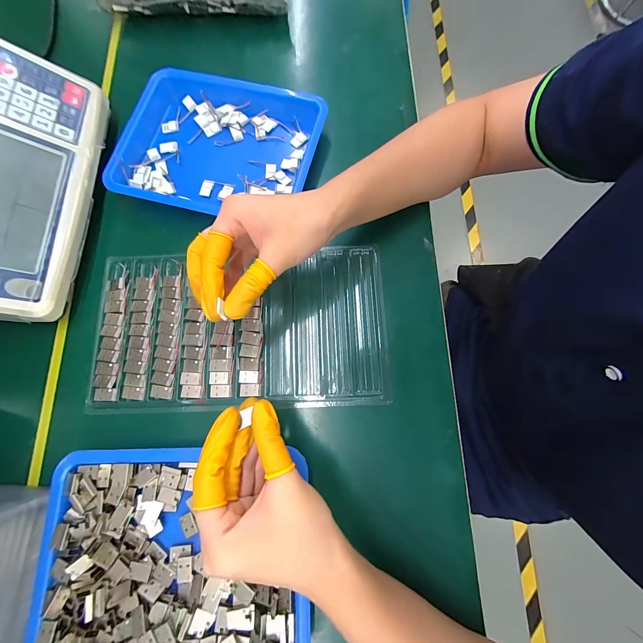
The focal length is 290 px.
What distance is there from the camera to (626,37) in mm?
196

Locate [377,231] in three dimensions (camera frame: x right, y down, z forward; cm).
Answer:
(6.1, -9.7, 31.1)

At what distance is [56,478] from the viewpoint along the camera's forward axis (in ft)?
0.788

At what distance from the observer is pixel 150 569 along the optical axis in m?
0.232

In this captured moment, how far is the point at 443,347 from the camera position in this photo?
0.917 ft

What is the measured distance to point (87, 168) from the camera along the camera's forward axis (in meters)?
0.303

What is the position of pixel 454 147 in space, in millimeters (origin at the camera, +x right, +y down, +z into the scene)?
(131, -170, 281)

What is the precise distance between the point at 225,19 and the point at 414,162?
13.99 inches

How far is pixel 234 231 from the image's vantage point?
0.667 ft

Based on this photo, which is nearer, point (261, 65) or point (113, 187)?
point (113, 187)

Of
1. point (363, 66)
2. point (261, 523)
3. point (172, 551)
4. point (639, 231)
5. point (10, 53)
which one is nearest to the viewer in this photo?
point (261, 523)

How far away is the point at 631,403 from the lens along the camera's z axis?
0.185m

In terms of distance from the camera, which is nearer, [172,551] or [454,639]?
[454,639]

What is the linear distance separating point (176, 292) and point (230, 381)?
11.0 cm

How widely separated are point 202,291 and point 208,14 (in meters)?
0.425

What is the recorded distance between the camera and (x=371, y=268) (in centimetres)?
30.2

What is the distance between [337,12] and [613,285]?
0.473 meters

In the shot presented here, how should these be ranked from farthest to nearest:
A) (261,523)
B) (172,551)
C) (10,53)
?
1. (10,53)
2. (172,551)
3. (261,523)

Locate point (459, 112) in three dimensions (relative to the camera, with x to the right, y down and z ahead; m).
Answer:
(0.135, -0.204, 0.280)

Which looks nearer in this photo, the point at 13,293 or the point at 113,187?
the point at 13,293

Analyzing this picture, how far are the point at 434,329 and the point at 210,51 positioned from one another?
0.488 m

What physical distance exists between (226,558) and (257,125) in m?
0.405

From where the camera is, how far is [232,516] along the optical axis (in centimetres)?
16.4
